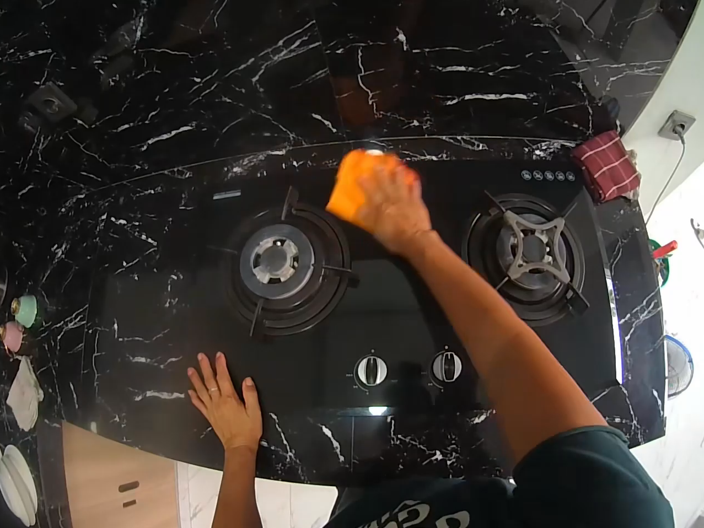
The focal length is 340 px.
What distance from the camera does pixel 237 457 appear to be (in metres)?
0.411

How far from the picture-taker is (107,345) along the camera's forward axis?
0.556 meters

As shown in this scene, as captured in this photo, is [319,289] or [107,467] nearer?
[319,289]

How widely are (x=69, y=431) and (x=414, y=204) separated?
1083 mm

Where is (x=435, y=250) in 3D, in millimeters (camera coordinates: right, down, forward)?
(109, -18, 438)

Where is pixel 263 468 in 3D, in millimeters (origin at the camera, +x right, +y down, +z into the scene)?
(-136, 328, 457)

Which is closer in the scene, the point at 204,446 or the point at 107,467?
the point at 204,446

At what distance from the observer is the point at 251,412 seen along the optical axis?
0.463 m

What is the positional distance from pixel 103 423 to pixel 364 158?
0.745 m

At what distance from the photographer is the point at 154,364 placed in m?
0.532

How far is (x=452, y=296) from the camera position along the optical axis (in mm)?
378

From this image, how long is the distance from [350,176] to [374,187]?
47mm

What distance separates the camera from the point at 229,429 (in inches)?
17.46

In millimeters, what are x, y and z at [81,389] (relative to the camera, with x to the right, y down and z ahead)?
(-593, 276, 533)

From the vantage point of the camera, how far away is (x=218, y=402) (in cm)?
46.3

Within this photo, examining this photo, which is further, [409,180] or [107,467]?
[107,467]

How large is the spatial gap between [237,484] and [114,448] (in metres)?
0.846

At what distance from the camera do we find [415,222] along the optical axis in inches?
19.33

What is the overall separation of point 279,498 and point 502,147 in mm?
1477

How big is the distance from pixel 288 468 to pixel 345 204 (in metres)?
0.432

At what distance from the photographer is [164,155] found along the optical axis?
2.193ft
